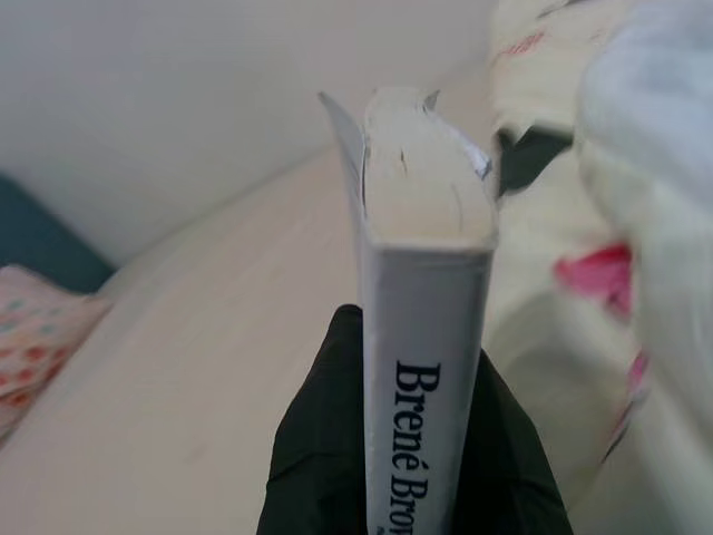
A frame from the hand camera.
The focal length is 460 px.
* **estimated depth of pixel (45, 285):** 103.2 cm
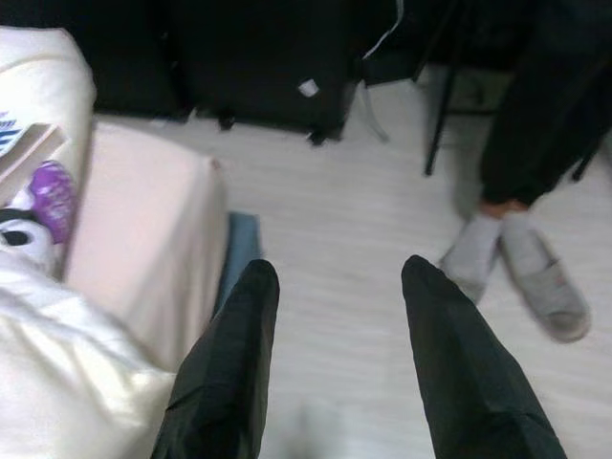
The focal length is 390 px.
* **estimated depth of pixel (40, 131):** 41.2 cm
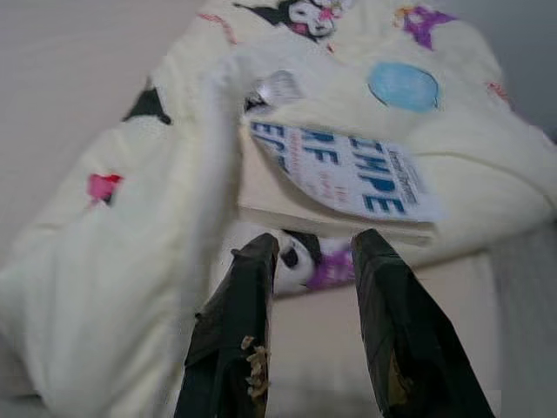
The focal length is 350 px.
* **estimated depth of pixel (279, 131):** 40.5 cm
